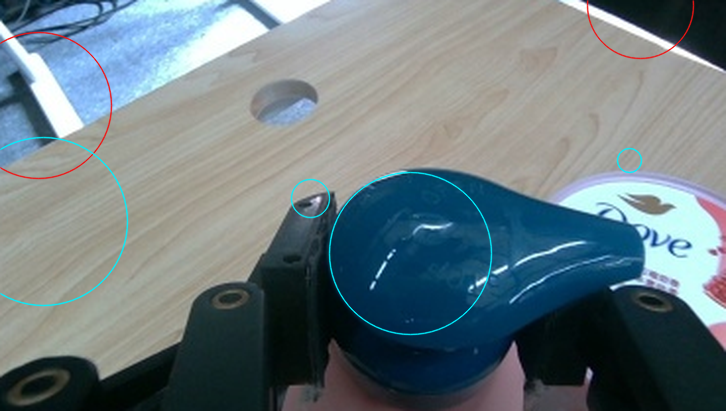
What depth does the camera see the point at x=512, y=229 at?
about 72 millimeters
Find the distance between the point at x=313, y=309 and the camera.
about 76 millimeters
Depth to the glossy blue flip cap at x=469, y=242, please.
about 70 millimeters
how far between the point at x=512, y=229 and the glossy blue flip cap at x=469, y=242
about 9 millimeters
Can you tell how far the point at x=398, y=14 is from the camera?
about 372 millimeters
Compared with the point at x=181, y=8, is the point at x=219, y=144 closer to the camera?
yep
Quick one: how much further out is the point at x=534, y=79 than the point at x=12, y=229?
about 46 millimeters
